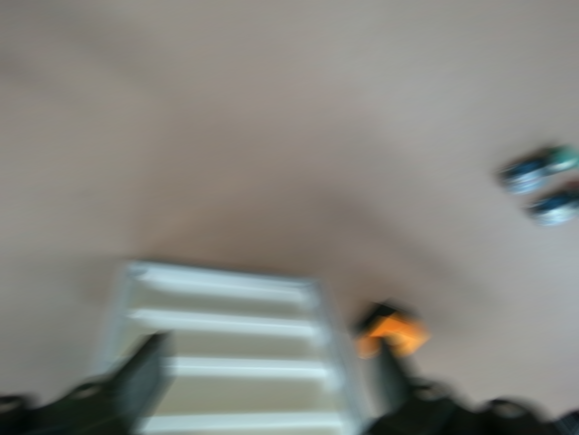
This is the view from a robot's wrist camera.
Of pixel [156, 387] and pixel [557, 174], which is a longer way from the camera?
pixel [557, 174]
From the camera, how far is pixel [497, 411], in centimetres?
9.5
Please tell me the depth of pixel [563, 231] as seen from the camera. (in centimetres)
59.4
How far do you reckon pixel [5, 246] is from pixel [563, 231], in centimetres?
84.6
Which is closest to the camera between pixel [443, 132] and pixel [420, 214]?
pixel [443, 132]
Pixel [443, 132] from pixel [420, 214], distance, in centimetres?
12.6
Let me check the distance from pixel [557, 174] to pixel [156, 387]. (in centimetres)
60.4
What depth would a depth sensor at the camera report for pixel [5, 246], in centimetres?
45.0
